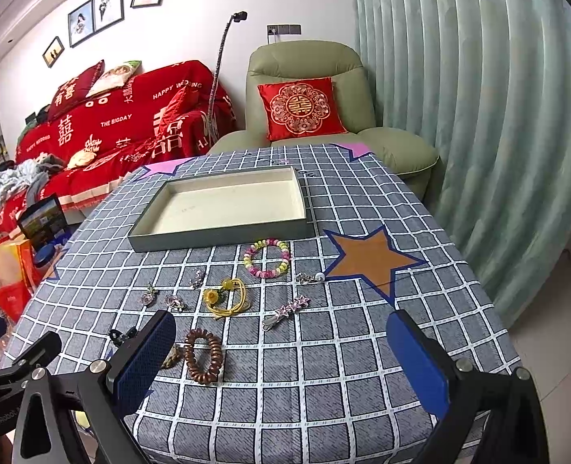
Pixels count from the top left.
Q1. Is it the case that the spot at pixel 491,224 lies farther from the camera than the spot at pixel 428,363?
A1. yes

Q2. Give me the direct distance from the spot at pixel 354,52 to the spot at pixel 441,206. Answer in cm. No need to be exact.
A2. 113

Q3. Depth ordering question: the spot at pixel 252,165 in front of the spot at pixel 441,206 relative to the camera?
A3. yes

Q4. Estimate the camera's range to the spot at pixel 354,52. Answer in cm. No need to be exact.
A4. 127

